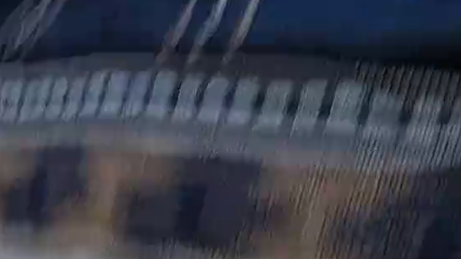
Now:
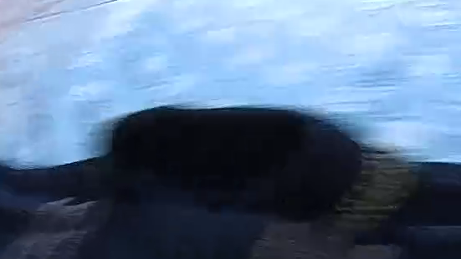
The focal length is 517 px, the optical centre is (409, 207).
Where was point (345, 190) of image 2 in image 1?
out of view
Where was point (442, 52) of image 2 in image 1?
out of view
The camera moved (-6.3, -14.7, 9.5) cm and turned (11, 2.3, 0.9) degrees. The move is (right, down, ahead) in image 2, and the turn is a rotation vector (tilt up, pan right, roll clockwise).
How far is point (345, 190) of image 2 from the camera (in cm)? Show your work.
In image 1: out of view, so can't triangulate
Depth ~ 20.4 cm
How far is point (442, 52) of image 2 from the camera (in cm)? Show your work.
In image 1: out of view, so can't triangulate
Depth ~ 34.0 cm
